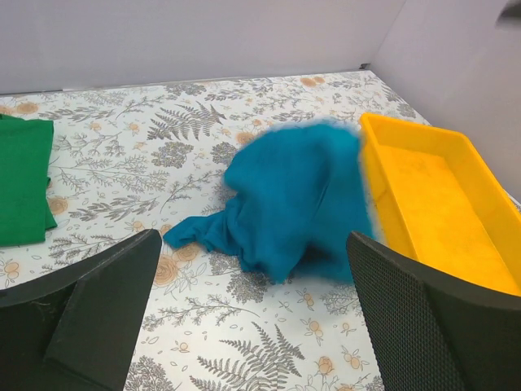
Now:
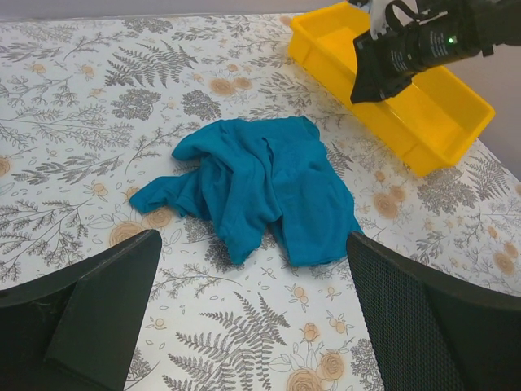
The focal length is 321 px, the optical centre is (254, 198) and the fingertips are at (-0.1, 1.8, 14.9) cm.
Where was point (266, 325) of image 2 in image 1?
[282, 355]
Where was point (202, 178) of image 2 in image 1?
[228, 217]
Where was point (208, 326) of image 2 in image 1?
[227, 352]
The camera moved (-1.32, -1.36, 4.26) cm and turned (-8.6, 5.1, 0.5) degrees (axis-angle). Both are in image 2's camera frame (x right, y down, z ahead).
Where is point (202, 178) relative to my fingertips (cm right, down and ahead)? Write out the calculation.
Same point in image 1: (228, 217)
Lens distortion: small
With the camera's turn undone = (228, 217) rotated by (8.6, -5.1, -0.5) degrees = (199, 169)
Parallax in y = 169 - 178 = -9 px, too small to triangulate
Estimated depth ~ 36.0 cm
Right of the camera = (x - centre x) * depth / focal length = (202 - 254) * 36.0 / 321 = -5.8 cm
Down from the camera = (y - centre y) * depth / focal length = (178 - 198) * 36.0 / 321 = -2.2 cm
Offset = (right, down, depth) - fingertips = (-5.8, -2.2, 36.0) - (-0.1, 1.8, 14.9) = (-5.7, -4.0, 21.1) cm
Between the fingers? no
